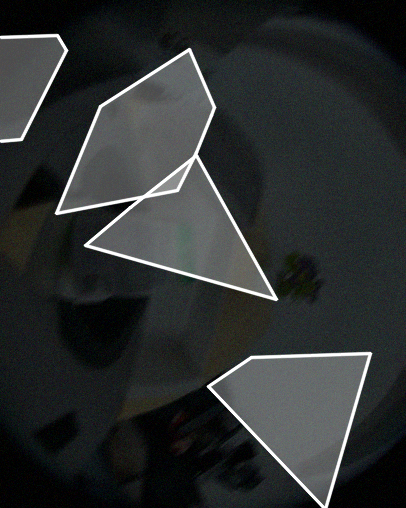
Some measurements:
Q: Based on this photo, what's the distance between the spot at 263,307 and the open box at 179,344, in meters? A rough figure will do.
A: 0.29 m.
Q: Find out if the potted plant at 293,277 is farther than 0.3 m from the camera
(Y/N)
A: N.
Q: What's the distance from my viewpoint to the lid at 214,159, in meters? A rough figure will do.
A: 0.12 m.
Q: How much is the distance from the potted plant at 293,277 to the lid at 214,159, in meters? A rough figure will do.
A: 0.25 m.
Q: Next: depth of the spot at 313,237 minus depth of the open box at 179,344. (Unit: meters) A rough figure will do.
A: 0.16 m.
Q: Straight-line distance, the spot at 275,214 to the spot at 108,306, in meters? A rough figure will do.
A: 0.49 m.
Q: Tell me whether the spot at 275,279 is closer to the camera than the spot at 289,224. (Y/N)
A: Y.
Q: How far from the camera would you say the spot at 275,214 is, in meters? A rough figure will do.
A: 0.39 m.
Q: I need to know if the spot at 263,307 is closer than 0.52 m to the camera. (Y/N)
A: Y.
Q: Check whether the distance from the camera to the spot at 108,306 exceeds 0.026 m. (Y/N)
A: Y.
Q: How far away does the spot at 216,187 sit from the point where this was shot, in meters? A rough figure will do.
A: 0.12 m.
